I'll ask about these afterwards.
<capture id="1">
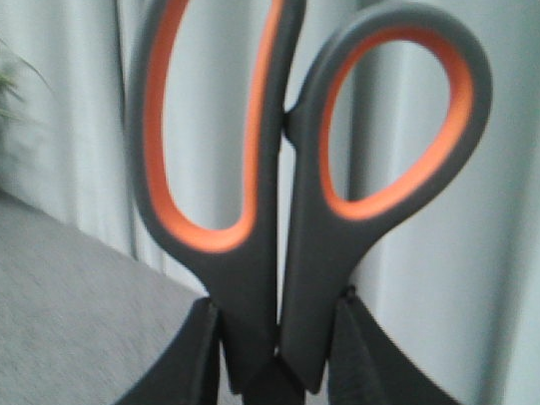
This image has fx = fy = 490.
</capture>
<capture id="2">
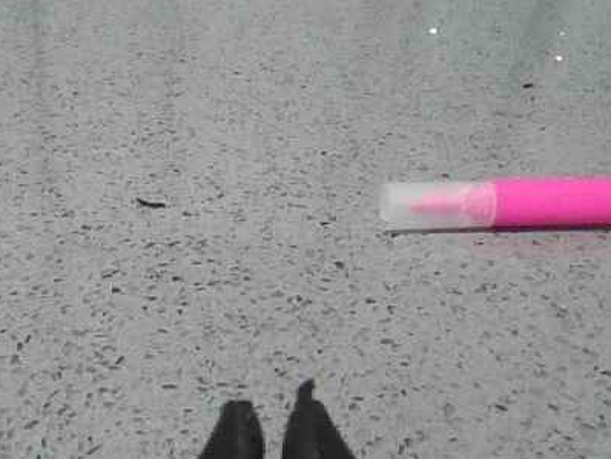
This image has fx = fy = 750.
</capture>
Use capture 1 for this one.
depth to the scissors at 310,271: 4.1 inches
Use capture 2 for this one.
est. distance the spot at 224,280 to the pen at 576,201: 4.6 inches
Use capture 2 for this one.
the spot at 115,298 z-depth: 7.9 inches
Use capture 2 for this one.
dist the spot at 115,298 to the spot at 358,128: 5.4 inches
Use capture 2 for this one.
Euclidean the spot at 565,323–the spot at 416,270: 1.7 inches
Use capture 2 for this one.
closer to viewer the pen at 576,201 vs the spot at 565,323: the spot at 565,323
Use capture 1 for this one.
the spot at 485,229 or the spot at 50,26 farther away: the spot at 50,26
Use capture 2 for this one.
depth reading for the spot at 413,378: 7.3 inches
